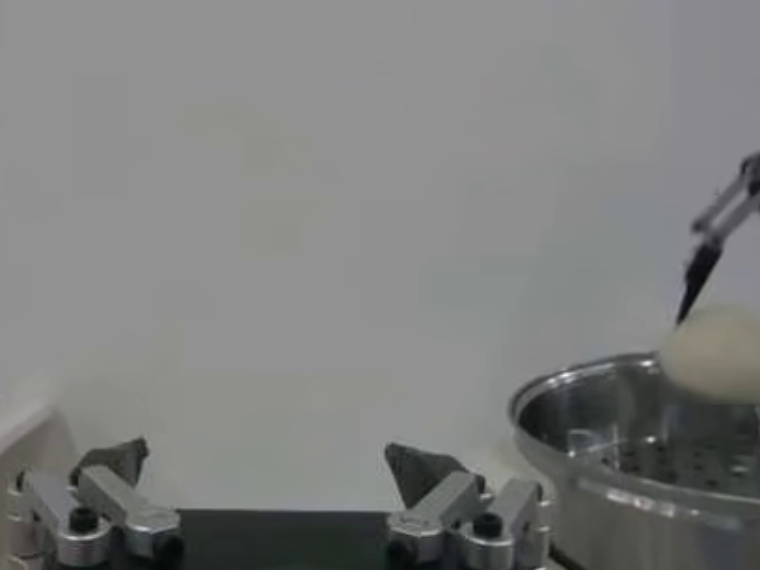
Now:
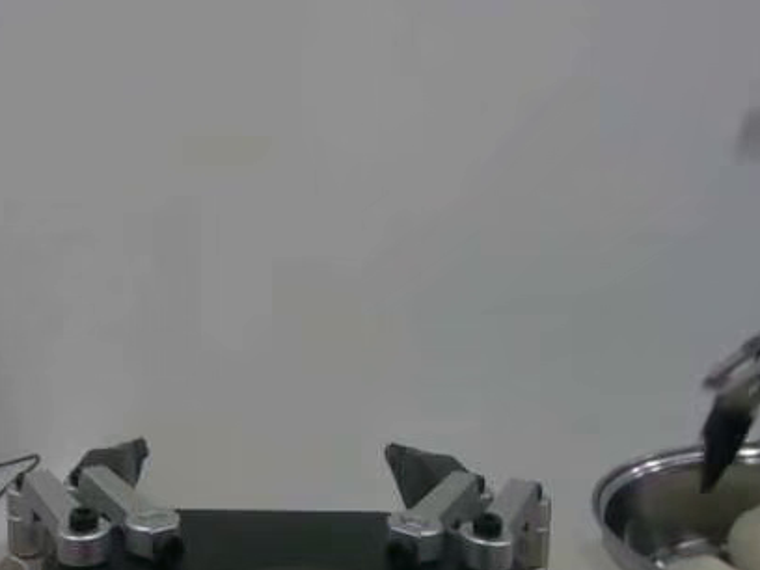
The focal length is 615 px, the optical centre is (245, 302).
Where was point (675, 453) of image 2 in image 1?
[585, 366]
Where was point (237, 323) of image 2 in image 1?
[187, 261]
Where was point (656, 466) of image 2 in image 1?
[569, 377]
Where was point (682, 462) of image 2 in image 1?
[595, 373]
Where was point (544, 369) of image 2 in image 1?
[481, 299]
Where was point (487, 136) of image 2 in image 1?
[426, 73]
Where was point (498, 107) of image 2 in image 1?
[437, 44]
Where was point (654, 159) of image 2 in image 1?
[584, 94]
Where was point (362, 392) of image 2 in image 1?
[309, 325]
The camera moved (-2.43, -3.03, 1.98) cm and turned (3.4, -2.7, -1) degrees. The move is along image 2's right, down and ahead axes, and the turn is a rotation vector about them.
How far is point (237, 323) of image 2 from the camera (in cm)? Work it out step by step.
Same point in image 1: (187, 261)
Lens distortion: small
Without the rotation = (187, 261) rotated by (-3.4, 2.7, 1) degrees = (217, 297)
Shift in y = 297 - 323 = -26 px
Pixels from centre = 297 - 302 = -5 px
Depth = (focal length * move down - pixels from centre * move ahead) / shift = (615 * (-3.03) - (-5) * 1.98) / (-26) = (-1863.45 - (-9.9)) / (-26) = -1853.55 / (-26) = 71.3 cm
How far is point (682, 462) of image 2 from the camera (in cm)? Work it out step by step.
Same point in image 1: (595, 373)
Lens distortion: small
Without the rotation = (595, 373) rotated by (-3.4, 2.7, 1) degrees = (636, 420)
Shift in x = 636 - 682 = -46 px
Pixels from centre = 636 - 245 = 391 px
Depth = (focal length * move right - pixels from centre * move ahead) / shift = (615 * (-2.43) - 391 * 1.98) / (-46) = (-1494.45 - 774.18) / (-46) = -2268.63 / (-46) = 49.3 cm
